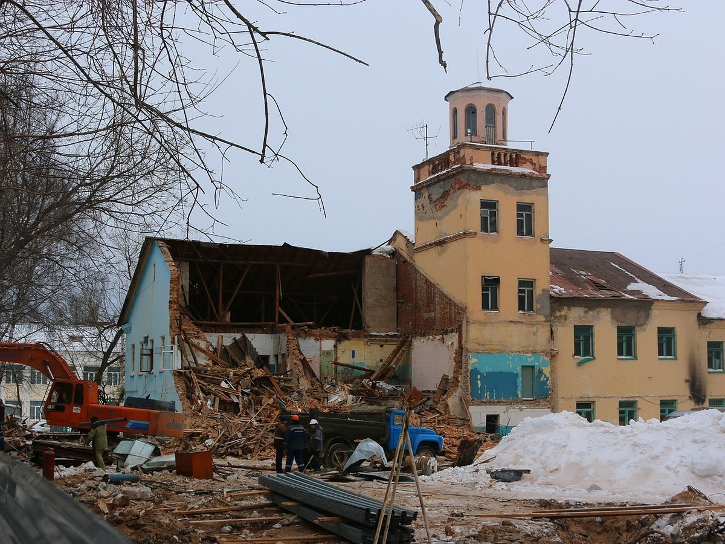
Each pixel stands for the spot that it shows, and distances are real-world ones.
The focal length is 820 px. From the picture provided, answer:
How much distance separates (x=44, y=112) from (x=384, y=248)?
30879 mm

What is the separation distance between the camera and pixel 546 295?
3594 centimetres

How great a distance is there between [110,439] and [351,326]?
17298 mm

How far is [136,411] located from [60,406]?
2544 mm

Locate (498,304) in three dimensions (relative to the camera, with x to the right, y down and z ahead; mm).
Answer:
(5779, 1403, 35000)

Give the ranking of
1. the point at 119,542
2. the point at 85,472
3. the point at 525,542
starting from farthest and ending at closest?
1. the point at 85,472
2. the point at 525,542
3. the point at 119,542

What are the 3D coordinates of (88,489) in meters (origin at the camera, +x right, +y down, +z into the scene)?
(-5.29, 4.20, 15.85)

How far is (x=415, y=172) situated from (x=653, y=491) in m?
22.2

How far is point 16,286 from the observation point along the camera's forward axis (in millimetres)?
24109

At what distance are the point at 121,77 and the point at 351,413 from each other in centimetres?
1895

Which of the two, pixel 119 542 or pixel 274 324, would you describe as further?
pixel 274 324

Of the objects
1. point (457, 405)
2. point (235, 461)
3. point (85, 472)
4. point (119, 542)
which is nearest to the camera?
point (119, 542)

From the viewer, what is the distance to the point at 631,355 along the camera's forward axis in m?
37.9

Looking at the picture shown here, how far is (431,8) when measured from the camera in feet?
17.7

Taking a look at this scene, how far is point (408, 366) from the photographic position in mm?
38906

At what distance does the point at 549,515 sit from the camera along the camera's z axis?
1423 cm

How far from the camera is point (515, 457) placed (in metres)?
23.1

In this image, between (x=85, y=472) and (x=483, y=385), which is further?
(x=483, y=385)

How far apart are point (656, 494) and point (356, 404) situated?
53.2 feet

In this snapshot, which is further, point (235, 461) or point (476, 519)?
point (235, 461)

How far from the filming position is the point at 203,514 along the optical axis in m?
13.8

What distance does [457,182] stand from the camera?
35250 millimetres

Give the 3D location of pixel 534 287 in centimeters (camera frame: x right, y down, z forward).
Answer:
(749, 67, 3569)
